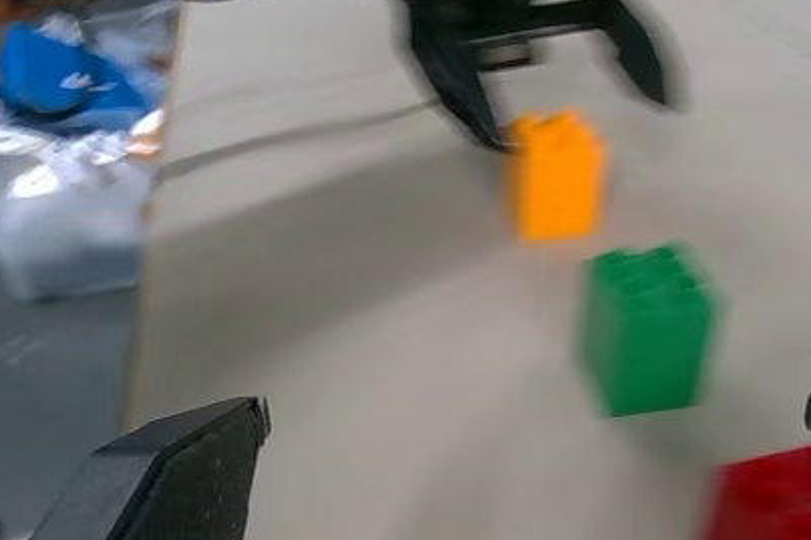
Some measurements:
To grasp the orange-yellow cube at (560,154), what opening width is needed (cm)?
Approximately 3.8 cm.
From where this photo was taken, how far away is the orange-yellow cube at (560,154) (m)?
Approximately 0.302 m.
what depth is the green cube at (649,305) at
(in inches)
The depth is 8.8 in.
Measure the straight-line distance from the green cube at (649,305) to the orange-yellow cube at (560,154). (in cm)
Estimated: 10.3 cm.
